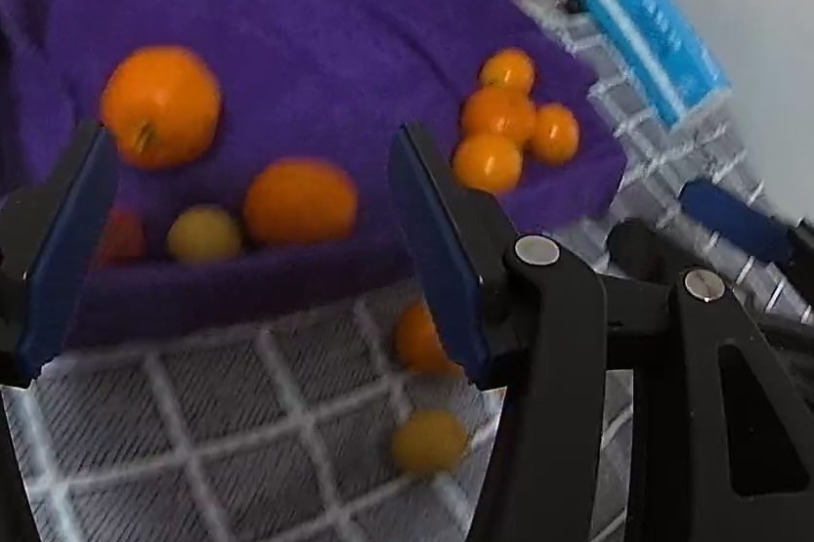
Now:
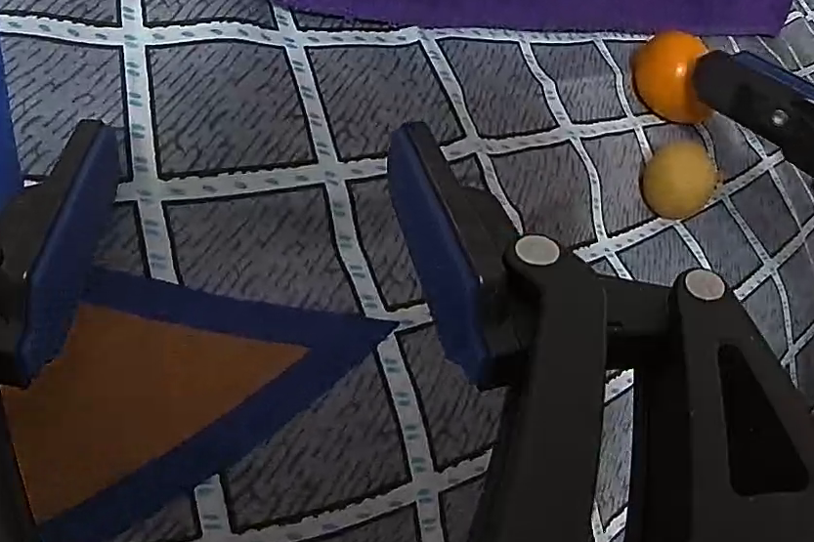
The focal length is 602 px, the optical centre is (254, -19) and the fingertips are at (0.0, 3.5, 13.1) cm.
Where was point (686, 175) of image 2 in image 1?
[446, 433]
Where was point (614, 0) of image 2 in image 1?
[365, 275]
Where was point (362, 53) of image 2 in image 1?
[81, 378]
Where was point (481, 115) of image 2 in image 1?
[199, 422]
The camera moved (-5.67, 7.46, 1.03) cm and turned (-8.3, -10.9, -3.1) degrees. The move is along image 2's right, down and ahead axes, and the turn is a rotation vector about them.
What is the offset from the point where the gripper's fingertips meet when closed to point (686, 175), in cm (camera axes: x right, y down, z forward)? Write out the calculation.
Same point in image 1: (446, 433)
Lens distortion: too large to triangulate
Depth by eye ≈ 14.3 cm
Right of the camera ≈ 13.4 cm
Down from the camera ≈ 6.0 cm
From the fingertips = (right, down, depth) − fingertips = (13.4, 6.0, 14.3) − (0.0, 3.5, 13.1) = (13.4, 2.5, 1.2) cm
If I closed now, would that point be between the fingertips? no
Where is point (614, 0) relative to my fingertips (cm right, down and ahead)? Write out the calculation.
Same point in image 1: (365, 275)
Lens distortion: too large to triangulate
Depth by eye ≈ 18.9 cm
Right of the camera ≈ 13.0 cm
Down from the camera ≈ 0.7 cm
From the fingertips = (right, down, depth) − fingertips = (13.0, 0.7, 18.9) − (0.0, 3.5, 13.1) = (13.0, -2.8, 5.8) cm
If I closed now, would that point be between the fingertips? no
